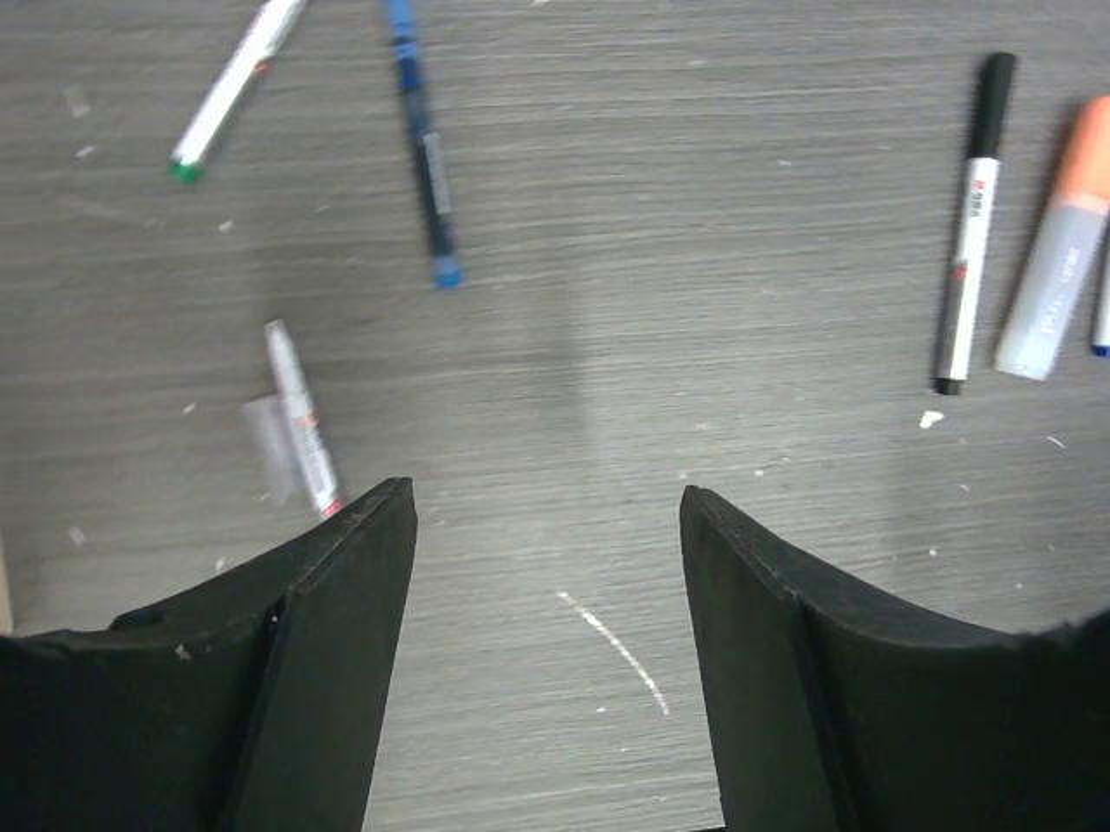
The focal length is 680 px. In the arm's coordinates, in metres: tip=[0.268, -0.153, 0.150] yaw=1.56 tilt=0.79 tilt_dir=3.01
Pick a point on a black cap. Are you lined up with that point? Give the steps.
Black cap: at (996, 73)
Where the gripper would land if it went straight down: (506, 427)
Offset right in the picture ≈ 0.199 m
Offset up in the picture ≈ 0.148 m
Picture right, in the arm's axes = (cos(yaw), sin(yaw)) = (cos(1.56), sin(1.56)) = (0.011, 1.000)
Picture up, in the arm's axes = (-sin(yaw), cos(yaw)) = (-1.000, 0.011)
Move = offset right × picture right + offset up × picture up = 0.199 × (0.011, 1.000) + 0.148 × (-1.000, 0.011) = (-0.146, 0.201) m
Target = tip + move = (0.268, -0.153) + (-0.146, 0.201) = (0.122, 0.048) m
Length of the move = √((-0.146)² + 0.201²) = 0.248 m
Lined up (within 0.02 m)? 0.248 ≥ 0.02, so no
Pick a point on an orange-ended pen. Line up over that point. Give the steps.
Orange-ended pen: at (1058, 267)
Where the gripper would land if it went straight down: (506, 427)
Offset right in the picture ≈ 0.230 m
Offset up in the picture ≈ 0.070 m
Picture right, in the arm's axes = (cos(yaw), sin(yaw)) = (cos(1.56), sin(1.56)) = (0.011, 1.000)
Picture up, in the arm's axes = (-sin(yaw), cos(yaw)) = (-1.000, 0.011)
Move = offset right × picture right + offset up × picture up = 0.230 × (0.011, 1.000) + 0.070 × (-1.000, 0.011) = (-0.067, 0.231) m
Target = tip + move = (0.268, -0.153) + (-0.067, 0.231) = (0.201, 0.078) m
Length of the move = √((-0.067)² + 0.231²) = 0.241 m
Already lined up (within 0.02 m)? 0.241 ≥ 0.02, so no
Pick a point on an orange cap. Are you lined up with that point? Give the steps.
Orange cap: at (1084, 165)
Where the gripper would land if it went straight down: (506, 427)
Offset right in the picture ≈ 0.237 m
Offset up in the picture ≈ 0.112 m
Picture right, in the arm's axes = (cos(yaw), sin(yaw)) = (cos(1.56), sin(1.56)) = (0.011, 1.000)
Picture up, in the arm's axes = (-sin(yaw), cos(yaw)) = (-1.000, 0.011)
Move = offset right × picture right + offset up × picture up = 0.237 × (0.011, 1.000) + 0.112 × (-1.000, 0.011) = (-0.109, 0.238) m
Target = tip + move = (0.268, -0.153) + (-0.109, 0.238) = (0.159, 0.085) m
Length of the move = √((-0.109)² + 0.238²) = 0.262 m
Lined up (within 0.02 m)? 0.262 ≥ 0.02, so no
